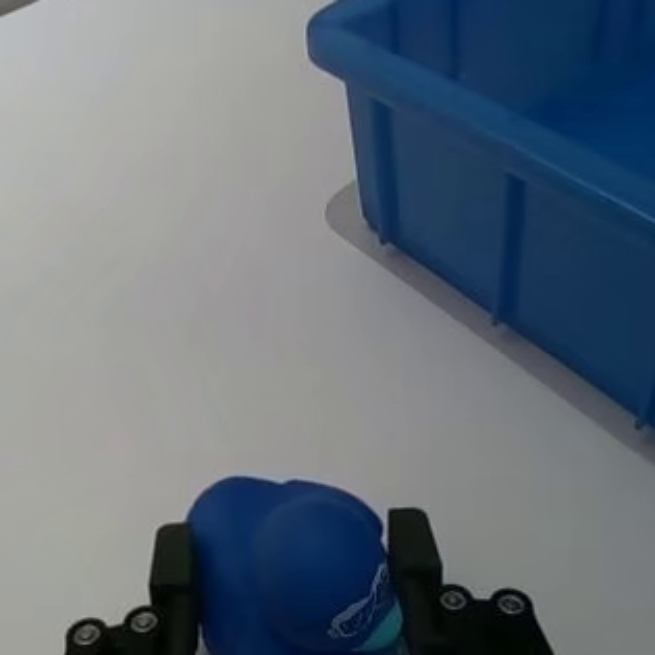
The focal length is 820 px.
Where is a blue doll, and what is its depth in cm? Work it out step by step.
Pixel: (285, 583)
Edges: (202, 606), (392, 582)
Apparent span = sqrt((392 - 202)**2 + (606 - 582)**2) = 192 px
Actual span ~ 3.8 cm
Depth = focal length * actual span / apparent span = 820 * 3.8 / 192 = 16.2 cm
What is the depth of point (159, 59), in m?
0.359
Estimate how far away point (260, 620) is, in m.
0.159
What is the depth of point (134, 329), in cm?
24.8
